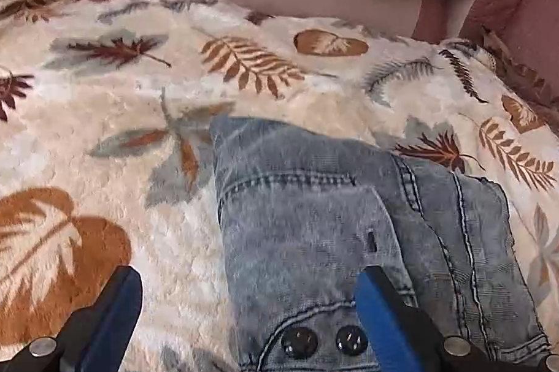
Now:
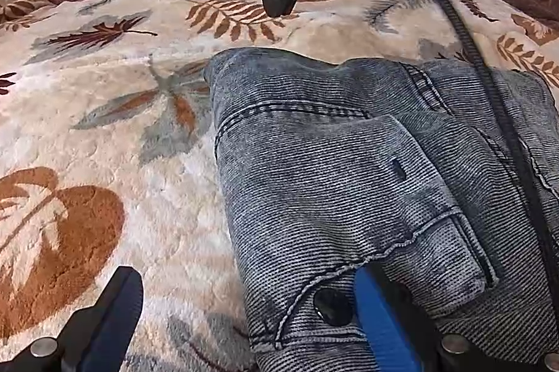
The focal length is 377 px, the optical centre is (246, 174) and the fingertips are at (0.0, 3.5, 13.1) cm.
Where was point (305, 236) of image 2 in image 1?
[284, 288]
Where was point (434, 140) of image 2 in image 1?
[404, 230]
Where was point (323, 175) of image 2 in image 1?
[308, 238]
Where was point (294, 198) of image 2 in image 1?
[281, 256]
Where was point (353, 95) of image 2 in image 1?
[344, 165]
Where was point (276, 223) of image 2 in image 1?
[263, 277]
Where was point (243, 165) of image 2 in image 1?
[244, 229]
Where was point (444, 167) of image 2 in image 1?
[409, 257]
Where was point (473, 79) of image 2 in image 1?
[448, 185]
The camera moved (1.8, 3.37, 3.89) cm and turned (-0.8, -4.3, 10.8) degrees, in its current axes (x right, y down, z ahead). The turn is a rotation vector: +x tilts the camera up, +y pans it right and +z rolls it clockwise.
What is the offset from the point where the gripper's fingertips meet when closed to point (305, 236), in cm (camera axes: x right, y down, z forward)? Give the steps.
In image 1: (284, 288)
Lens distortion: too large to triangulate
Estimated depth ~ 12.9 cm
Right of the camera = (x - centre x) * depth / focal length = (305 - 246) * 12.9 / 377 = 2.0 cm
Down from the camera = (y - centre y) * depth / focal length = (236 - 174) * 12.9 / 377 = 2.1 cm
Offset = (right, down, depth) - fingertips = (2.0, 2.1, 12.9) - (0.0, 3.5, 13.1) = (2.0, -1.4, -0.2) cm
Between the fingers? maybe
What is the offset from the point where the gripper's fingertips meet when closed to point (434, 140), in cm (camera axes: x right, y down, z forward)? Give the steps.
In image 1: (404, 230)
Lens distortion: too large to triangulate
Estimated depth ~ 15.6 cm
Right of the camera ~ 8.6 cm
Down from the camera ~ -1.5 cm
Offset = (right, down, depth) - fingertips = (8.6, -1.5, 15.6) - (0.0, 3.5, 13.1) = (8.6, -5.0, 2.5) cm
Between the fingers? no
